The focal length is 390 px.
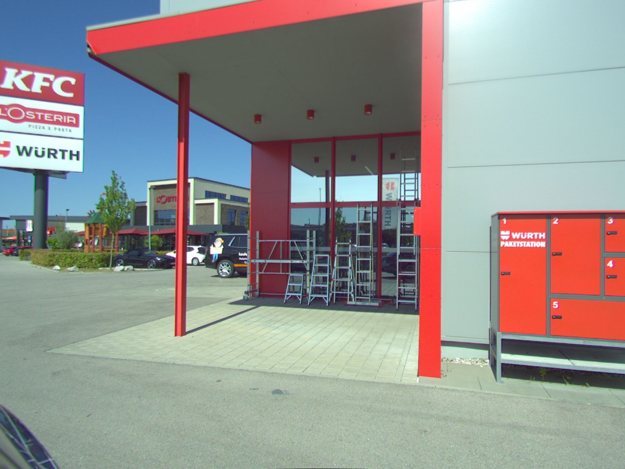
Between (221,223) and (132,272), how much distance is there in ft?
78.5

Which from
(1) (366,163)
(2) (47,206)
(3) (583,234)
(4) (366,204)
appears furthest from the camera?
(2) (47,206)

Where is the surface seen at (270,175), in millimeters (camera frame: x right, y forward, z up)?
(-1081, 10188, 1499)

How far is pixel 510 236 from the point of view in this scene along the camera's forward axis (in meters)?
3.82

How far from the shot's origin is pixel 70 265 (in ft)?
87.9

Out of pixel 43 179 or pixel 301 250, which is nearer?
pixel 301 250

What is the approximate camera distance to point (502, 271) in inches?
174

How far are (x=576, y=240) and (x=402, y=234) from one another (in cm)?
484

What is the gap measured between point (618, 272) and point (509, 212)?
1090 mm

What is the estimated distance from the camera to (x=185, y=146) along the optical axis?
241 inches

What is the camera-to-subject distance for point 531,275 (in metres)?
3.78

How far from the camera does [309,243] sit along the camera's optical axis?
9.15m

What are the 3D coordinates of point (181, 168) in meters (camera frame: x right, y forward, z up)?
(-2.05, 6.18, 1.01)

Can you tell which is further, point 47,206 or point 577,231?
point 47,206

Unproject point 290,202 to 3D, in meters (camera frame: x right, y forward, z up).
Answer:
(-0.55, 10.04, 0.80)

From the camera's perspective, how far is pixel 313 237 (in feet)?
31.4

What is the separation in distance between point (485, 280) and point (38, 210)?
4867 cm

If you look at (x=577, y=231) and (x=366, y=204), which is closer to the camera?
(x=577, y=231)

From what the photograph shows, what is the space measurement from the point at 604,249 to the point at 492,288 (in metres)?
1.18

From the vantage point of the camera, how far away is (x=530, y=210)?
12.4 feet

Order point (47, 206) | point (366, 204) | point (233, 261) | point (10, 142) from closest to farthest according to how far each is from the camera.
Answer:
point (366, 204)
point (233, 261)
point (10, 142)
point (47, 206)

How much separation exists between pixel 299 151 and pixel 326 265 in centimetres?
397

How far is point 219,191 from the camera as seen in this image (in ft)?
168
